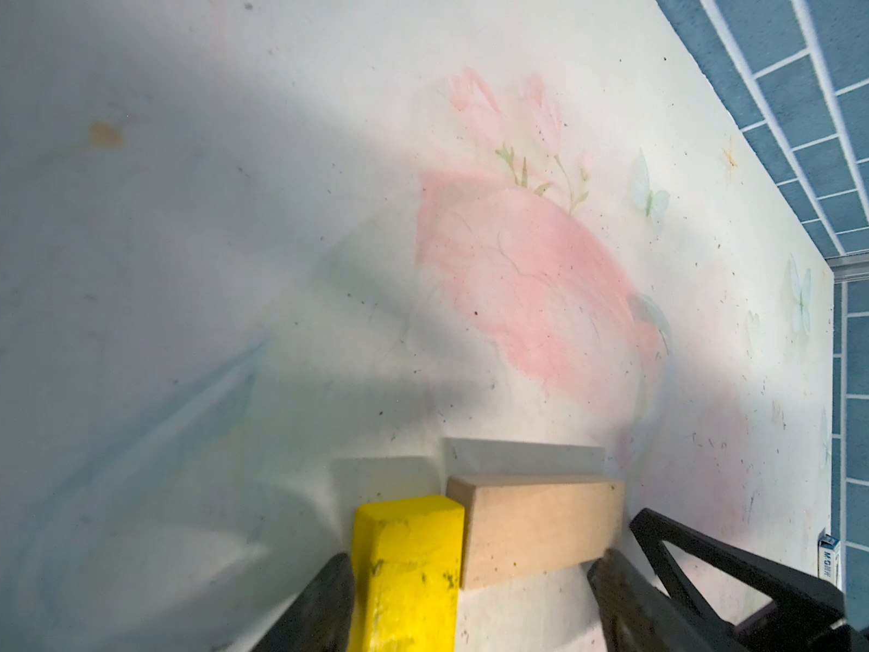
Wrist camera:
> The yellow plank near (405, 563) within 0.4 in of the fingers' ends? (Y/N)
N
